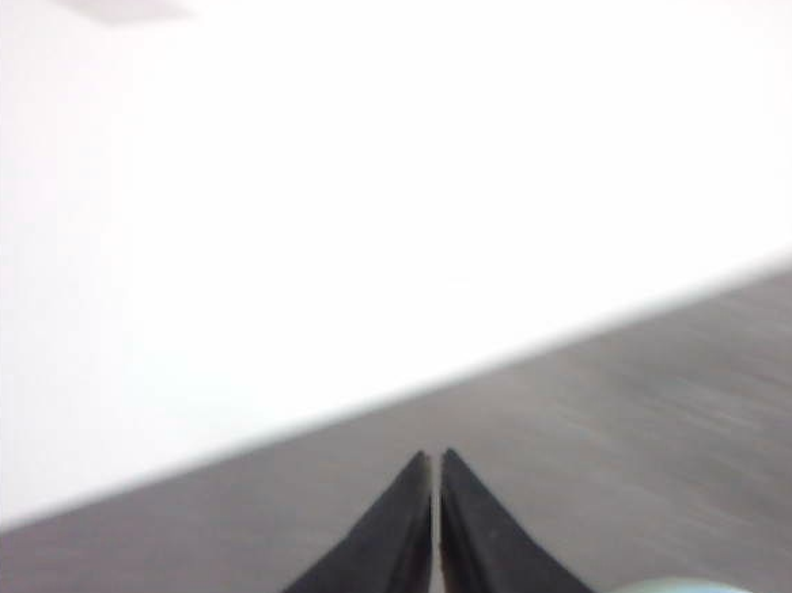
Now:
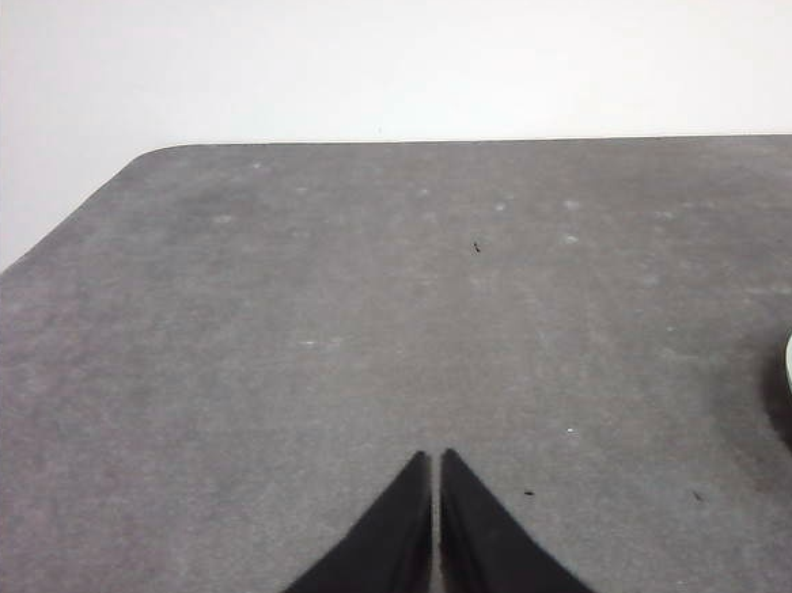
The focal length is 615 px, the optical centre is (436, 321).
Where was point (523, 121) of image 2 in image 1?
[297, 412]
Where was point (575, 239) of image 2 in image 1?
hidden
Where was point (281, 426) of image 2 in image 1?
out of view
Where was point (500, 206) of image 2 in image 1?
[296, 539]
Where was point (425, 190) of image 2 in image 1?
[222, 537]
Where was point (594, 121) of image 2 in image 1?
[359, 393]
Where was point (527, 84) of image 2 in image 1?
[292, 385]
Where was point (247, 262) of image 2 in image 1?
out of view
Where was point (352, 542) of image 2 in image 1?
on the gripper
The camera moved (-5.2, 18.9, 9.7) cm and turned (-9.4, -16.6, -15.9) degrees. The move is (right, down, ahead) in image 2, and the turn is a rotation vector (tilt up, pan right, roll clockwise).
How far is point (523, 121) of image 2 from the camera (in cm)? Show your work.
Match in image 1: (297, 412)
Lens distortion: small
Corrected for the turn = (297, 412) rotated by (9.4, 16.6, 15.9) degrees = (471, 294)
Parallax in y = 294 - 121 = 173 px
Pixels from centre = 294 - 321 = -27 px
Depth = (focal length * move down - pixels from centre * move ahead) / parallax = (615 * 18.9 - (-27) * 9.7) / 173 = (11623.5 - (-261.9)) / 173 = 11885.4 / 173 = 68.7 cm
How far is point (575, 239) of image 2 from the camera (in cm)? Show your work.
Match in image 1: hidden, so can't triangulate
Depth: about 48.3 cm
